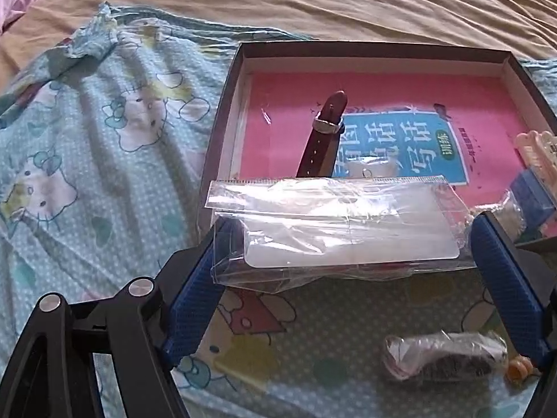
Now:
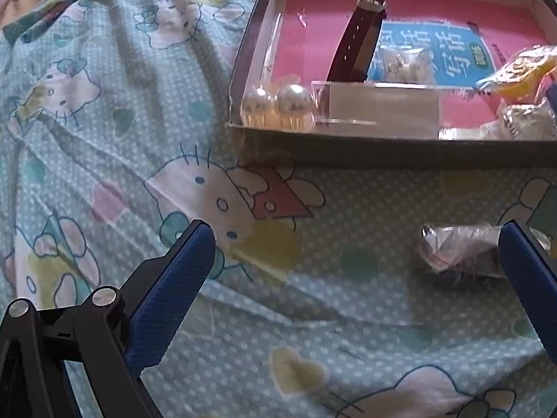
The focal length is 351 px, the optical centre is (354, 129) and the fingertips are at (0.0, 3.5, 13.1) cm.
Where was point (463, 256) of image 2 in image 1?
[424, 365]
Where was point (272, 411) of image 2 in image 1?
out of view
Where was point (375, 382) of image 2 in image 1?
out of view
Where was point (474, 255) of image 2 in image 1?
[434, 363]
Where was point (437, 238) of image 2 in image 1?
[399, 350]
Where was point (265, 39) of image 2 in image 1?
[230, 144]
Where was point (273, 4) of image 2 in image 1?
[237, 102]
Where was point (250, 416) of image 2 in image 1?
out of view
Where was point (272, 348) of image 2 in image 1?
out of view
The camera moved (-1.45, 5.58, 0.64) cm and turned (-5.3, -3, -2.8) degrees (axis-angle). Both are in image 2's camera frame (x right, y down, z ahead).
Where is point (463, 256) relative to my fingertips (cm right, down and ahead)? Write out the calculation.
Match in image 1: (424, 365)
Lens distortion: too large to triangulate
Depth ≈ 16.7 cm
Right of the camera ≈ 5.6 cm
Down from the camera ≈ 6.6 cm
Offset = (right, down, depth) - fingertips = (5.6, 6.6, 16.7) - (0.0, 3.5, 13.1) = (5.6, 3.1, 3.6) cm
Between the fingers? no
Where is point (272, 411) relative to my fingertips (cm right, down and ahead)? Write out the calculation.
Match in image 1: out of view, so can't triangulate
Depth ≈ 12.4 cm
Right of the camera ≈ -3.9 cm
Down from the camera ≈ 13.5 cm
Offset = (right, down, depth) - fingertips = (-3.9, 13.5, 12.4) - (0.0, 3.5, 13.1) = (-3.9, 10.0, -0.7) cm
Between the fingers? no
